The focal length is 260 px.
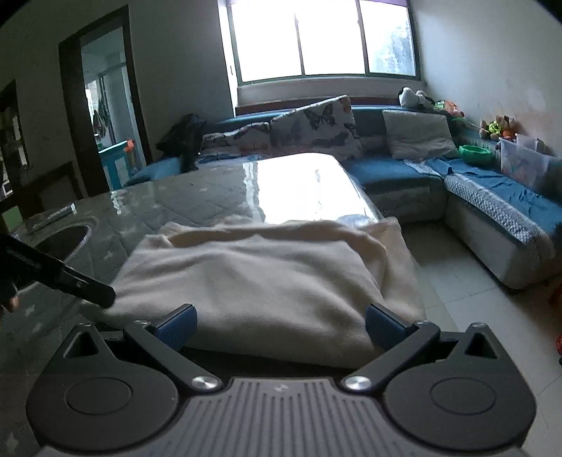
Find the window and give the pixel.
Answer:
[324, 37]

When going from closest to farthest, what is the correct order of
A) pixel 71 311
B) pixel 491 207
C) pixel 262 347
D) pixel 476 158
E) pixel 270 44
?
pixel 262 347, pixel 71 311, pixel 491 207, pixel 476 158, pixel 270 44

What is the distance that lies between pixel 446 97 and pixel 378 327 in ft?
9.277

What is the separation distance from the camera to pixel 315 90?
226.4 cm

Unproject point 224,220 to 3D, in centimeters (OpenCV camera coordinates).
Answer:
(-6.9, -2.9, 30.6)

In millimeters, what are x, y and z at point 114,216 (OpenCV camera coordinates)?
(-348, -60, 463)

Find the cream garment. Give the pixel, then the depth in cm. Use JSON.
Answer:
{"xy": [253, 268], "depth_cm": 21.9}

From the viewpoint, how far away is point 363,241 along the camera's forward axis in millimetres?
235

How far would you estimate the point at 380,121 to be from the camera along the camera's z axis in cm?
177.3

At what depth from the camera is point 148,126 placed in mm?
1806

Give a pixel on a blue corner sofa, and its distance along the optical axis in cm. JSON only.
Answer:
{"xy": [404, 173], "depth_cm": 140.6}

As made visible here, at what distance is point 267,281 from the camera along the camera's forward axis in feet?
0.660

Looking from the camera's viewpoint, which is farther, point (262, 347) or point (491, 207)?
point (491, 207)

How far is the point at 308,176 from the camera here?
476 mm

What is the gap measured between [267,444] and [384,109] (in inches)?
85.48

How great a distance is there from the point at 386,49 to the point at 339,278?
10.019 ft

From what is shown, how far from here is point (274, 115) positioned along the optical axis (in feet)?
5.830

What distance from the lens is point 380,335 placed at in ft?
0.384

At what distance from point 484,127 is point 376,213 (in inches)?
80.13

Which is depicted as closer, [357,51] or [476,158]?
[476,158]
